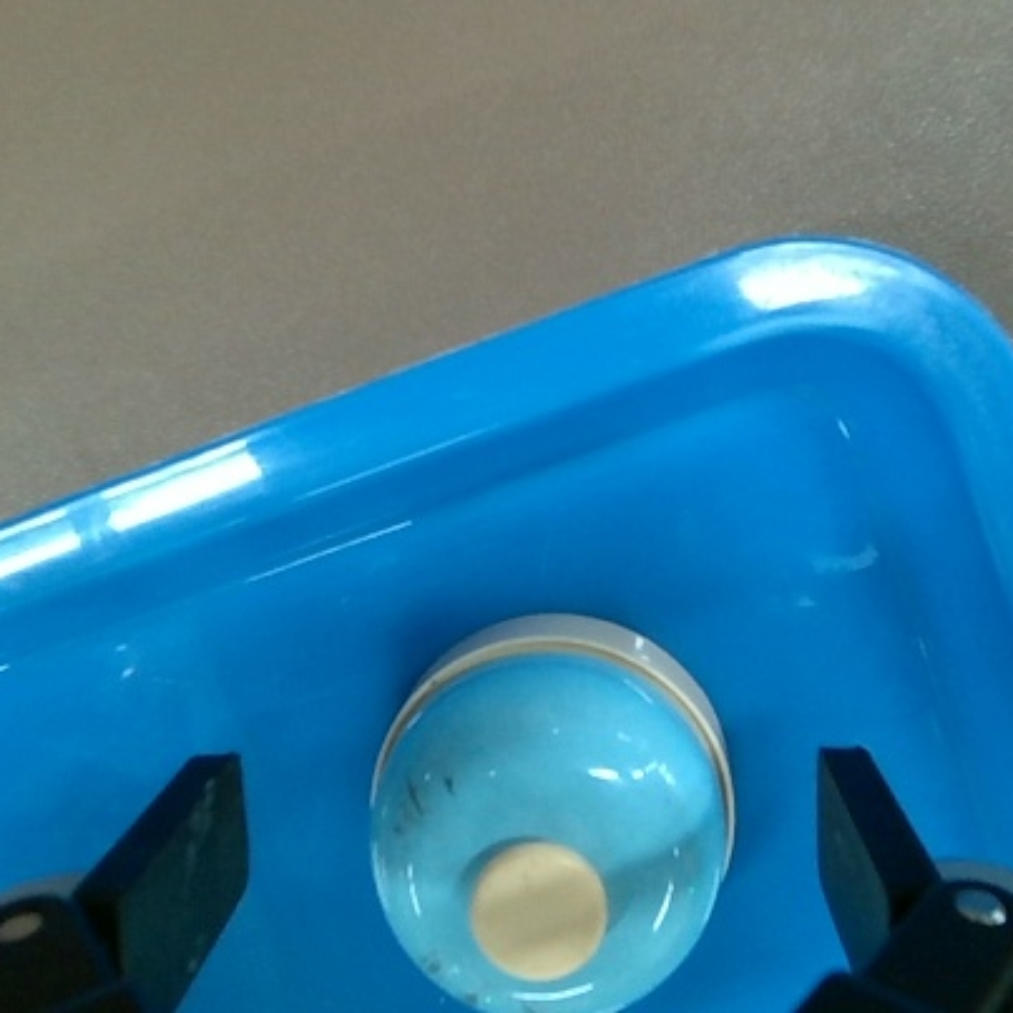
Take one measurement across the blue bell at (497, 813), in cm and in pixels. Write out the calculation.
Physical size ≈ 6.0 cm
Endpoints: (370, 813), (735, 813)
Apparent size = 735 - 370 = 365 px
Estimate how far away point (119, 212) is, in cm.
18.4
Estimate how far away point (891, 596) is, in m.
0.175
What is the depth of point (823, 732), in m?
0.178
